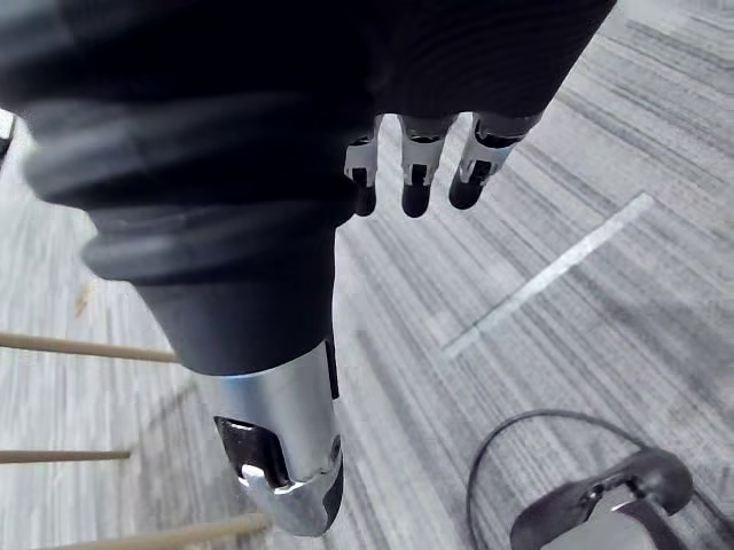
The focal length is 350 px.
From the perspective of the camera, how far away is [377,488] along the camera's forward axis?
1.613 ft

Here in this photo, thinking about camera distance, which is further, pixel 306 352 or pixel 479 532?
pixel 479 532

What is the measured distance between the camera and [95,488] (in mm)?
947

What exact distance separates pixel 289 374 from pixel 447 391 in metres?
0.45

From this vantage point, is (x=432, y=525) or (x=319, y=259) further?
(x=432, y=525)

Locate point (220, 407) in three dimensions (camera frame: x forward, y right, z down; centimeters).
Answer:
(6.7, -2.6, 2.3)

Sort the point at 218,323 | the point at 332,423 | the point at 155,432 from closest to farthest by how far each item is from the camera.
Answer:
the point at 218,323, the point at 332,423, the point at 155,432

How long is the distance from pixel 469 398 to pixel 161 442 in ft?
2.47

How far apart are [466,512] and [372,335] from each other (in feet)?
0.90

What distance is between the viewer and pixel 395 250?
1.994 feet

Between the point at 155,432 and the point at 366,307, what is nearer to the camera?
the point at 366,307

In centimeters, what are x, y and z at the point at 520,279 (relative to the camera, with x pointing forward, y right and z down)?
(47.0, 22.1, -1.3)

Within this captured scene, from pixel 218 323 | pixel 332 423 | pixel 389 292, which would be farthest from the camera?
pixel 389 292

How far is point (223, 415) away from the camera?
0.222ft

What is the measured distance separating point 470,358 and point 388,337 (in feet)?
0.45

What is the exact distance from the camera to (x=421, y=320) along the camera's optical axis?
535 millimetres

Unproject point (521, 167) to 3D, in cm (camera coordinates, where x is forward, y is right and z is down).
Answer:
(51.9, 24.6, -18.0)

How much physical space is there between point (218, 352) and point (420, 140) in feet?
0.38

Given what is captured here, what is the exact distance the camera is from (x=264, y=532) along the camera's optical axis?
57.4cm

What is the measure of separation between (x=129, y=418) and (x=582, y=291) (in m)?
1.10

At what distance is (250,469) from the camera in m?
0.07

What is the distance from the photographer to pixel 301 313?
6.5cm

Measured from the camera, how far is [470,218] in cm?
54.2
